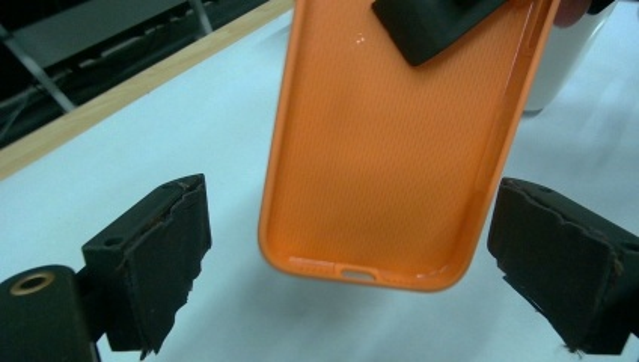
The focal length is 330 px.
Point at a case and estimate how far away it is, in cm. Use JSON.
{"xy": [377, 181], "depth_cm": 11.6}
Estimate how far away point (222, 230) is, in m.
0.234
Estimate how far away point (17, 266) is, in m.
0.237
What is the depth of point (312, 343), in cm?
17.9
